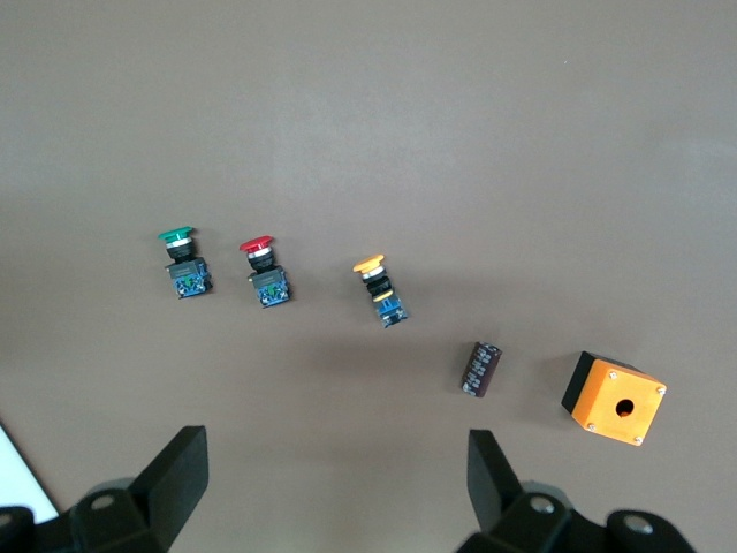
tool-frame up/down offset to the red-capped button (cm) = up 6
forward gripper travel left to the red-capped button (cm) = 34
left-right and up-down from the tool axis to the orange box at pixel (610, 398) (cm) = right 28, down 11
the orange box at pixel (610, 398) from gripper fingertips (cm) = 44
